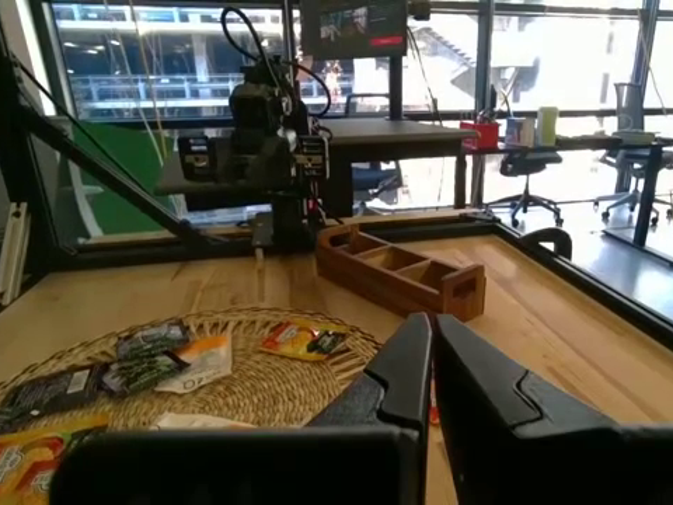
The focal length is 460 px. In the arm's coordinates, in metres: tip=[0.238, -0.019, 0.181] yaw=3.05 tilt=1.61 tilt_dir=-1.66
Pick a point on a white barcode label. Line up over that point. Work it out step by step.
White barcode label: pixel (79, 379)
Spot straight below the gripper: below the picture
Gap right in the picture ≈ -0.298 m
Gap up in the picture ≈ 0.253 m
Picture right, in the arm's axes = (cos(yaw), sin(yaw)) = (cos(3.05), sin(3.05)) = (-0.996, 0.091)
Picture up, in the arm's axes = (-sin(yaw), cos(yaw)) = (-0.091, -0.996)
Move = gap right * picture right + gap up * picture up = -0.298 * (-0.996, 0.091) + 0.253 * (-0.091, -0.996) = (0.274, -0.279) m
New position = tip + move = (0.238, -0.019) + (0.274, -0.279) = (0.512, -0.298) m
Length of the move = sqrt(0.274^2 + (-0.279)^2) = 0.391 m
Lined up already (within 0.02 m)? 0.391 >= 0.02, so no
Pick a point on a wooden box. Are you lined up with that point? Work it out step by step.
Wooden box: pixel (405, 281)
Spot straight below the gripper: below the picture
Gap right in the picture ≈ -0.001 m
Gap up in the picture ≈ 0.384 m
Picture right, in the arm's axes = (cos(yaw), sin(yaw)) = (cos(3.05), sin(3.05)) = (-0.996, 0.091)
Picture up, in the arm's axes = (-sin(yaw), cos(yaw)) = (-0.091, -0.996)
Move = gap right * picture right + gap up * picture up = -0.001 * (-0.996, 0.091) + 0.384 * (-0.091, -0.996) = (-0.034, -0.383) m
New position = tip + move = (0.238, -0.019) + (-0.034, -0.383) = (0.204, -0.402) m
Length of the move = sqrt((-0.034)^2 + (-0.383)^2) = 0.385 m
Lined up (within 0.02 m)? 0.385 >= 0.02, so no
